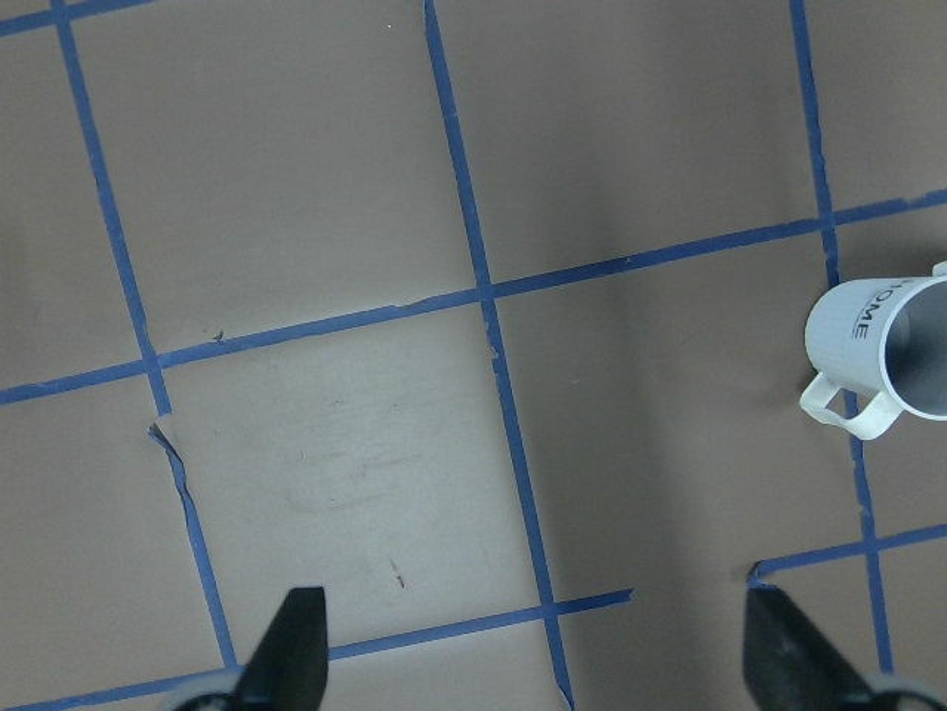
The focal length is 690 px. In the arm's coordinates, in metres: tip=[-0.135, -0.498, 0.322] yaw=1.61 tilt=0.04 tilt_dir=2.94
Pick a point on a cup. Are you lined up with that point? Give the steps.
Cup: pixel (876, 332)
Where the gripper would land: (494, 403)
Gap right in the picture ≈ 0.218 m
Gap up in the picture ≈ 0.048 m
Picture right, in the arm's axes = (cos(yaw), sin(yaw)) = (cos(1.61), sin(1.61)) = (-0.039, 0.999)
Picture up, in the arm's axes = (-sin(yaw), cos(yaw)) = (-0.999, -0.039)
Move = gap right × picture right + gap up × picture up = 0.218 × (-0.039, 0.999) + 0.048 × (-0.999, -0.039) = (-0.056, 0.216) m
New position = tip + move = (-0.135, -0.498) + (-0.056, 0.216) = (-0.191, -0.282) m
Distance to move = √((-0.056)² + 0.216²) = 0.223 m
Lined up (within 0.02 m)? 0.223 ≥ 0.02, so no
